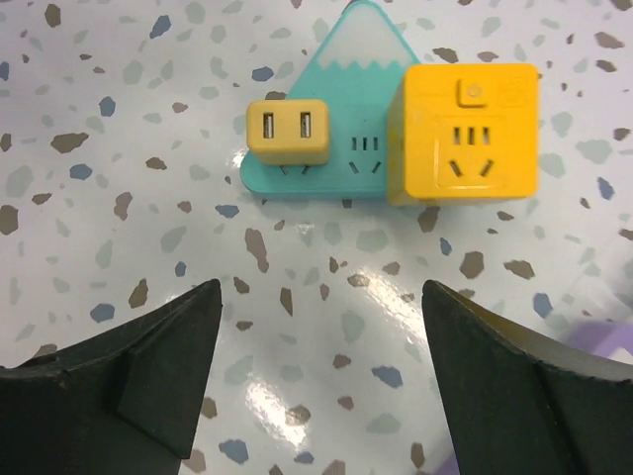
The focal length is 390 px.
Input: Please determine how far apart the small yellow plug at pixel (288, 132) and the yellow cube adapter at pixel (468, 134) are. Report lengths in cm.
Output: 8.2 centimeters
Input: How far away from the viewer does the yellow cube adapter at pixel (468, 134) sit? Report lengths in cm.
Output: 16.8 centimeters
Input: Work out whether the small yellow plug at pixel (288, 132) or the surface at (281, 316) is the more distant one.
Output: the surface at (281, 316)
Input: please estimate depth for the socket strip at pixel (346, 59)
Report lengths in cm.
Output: 23.0 centimeters
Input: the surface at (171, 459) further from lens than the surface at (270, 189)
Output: nope
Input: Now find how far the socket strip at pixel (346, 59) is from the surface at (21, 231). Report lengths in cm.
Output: 24.3 centimeters
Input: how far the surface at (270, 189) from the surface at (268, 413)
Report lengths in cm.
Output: 13.5 centimeters
